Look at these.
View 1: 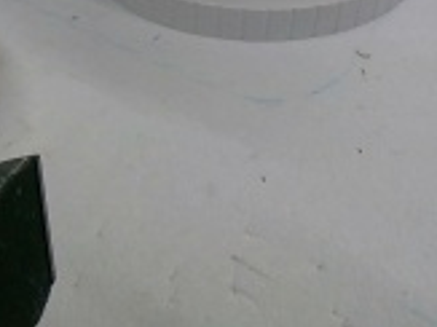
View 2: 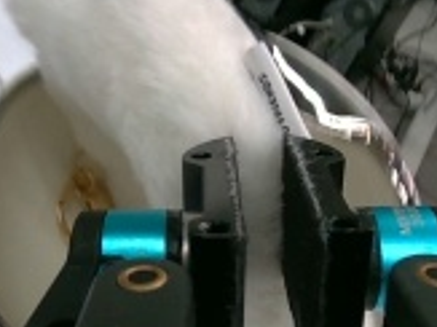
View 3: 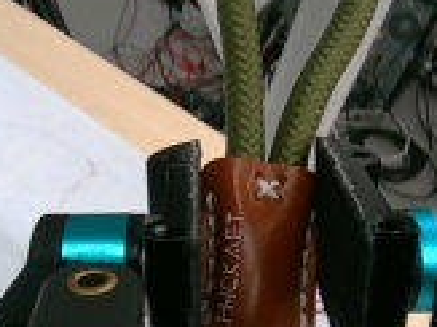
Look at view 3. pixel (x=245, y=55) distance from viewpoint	0.113 meters
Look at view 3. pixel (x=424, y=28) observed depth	1.517 meters
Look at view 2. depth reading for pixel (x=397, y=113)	1.833 meters
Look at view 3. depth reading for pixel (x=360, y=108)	1.666 meters
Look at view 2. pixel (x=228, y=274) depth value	0.087 meters
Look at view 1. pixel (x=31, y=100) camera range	0.221 meters
